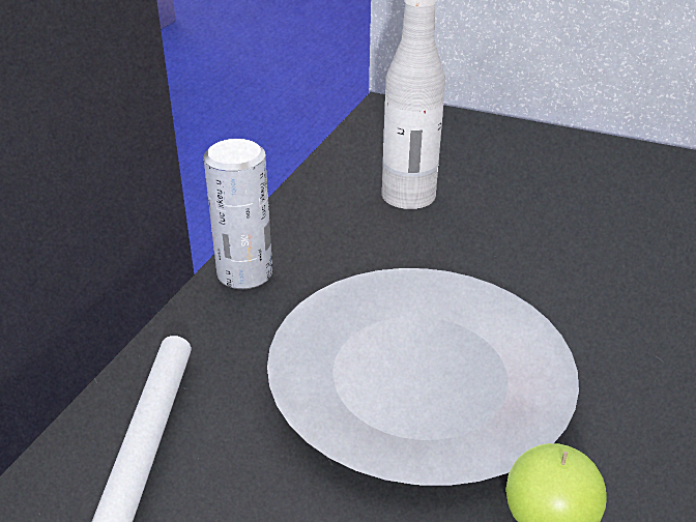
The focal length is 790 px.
1. quick q: the plate at 422,376 under 0.3 metres from the cam? Return a boolean.
False
2. quick q: the can at 239,212 under 0.4 metres from the cam? Return a boolean.
False
3. quick q: the bottle at 413,112 under 1.1 metres from the cam? Return a boolean.
True
4. quick q: the spot at 104,448 under 1 metre from the cam? Return a boolean.
True
5. quick q: the spot at 258,192 under 0.36 metres from the cam? Return a boolean.
False
